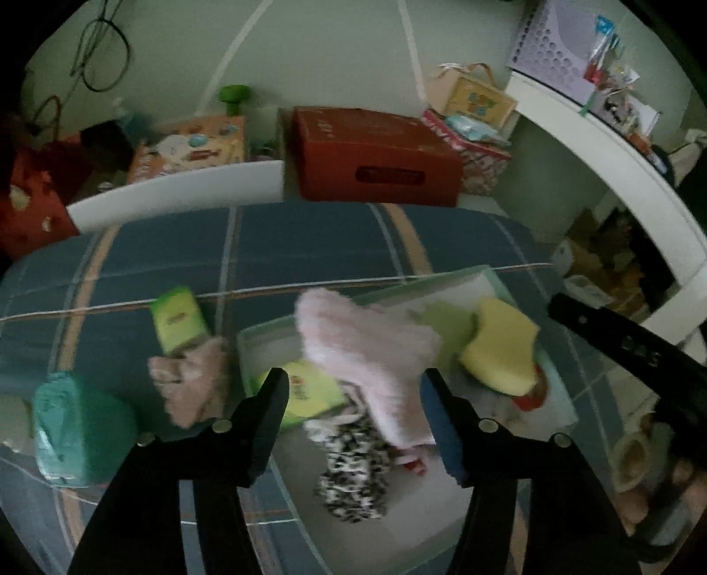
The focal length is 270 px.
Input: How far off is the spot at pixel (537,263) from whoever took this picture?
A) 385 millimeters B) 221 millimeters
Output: A
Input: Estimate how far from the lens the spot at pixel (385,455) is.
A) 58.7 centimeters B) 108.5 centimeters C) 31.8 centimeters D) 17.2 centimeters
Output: D
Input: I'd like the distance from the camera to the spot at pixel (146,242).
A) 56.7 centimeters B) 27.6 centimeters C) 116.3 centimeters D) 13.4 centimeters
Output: B
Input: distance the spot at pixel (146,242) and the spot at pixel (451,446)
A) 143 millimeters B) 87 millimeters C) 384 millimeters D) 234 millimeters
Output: C
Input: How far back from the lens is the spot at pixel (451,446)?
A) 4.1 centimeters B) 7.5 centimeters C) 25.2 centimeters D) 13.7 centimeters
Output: B
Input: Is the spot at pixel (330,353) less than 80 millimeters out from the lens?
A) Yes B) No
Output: B
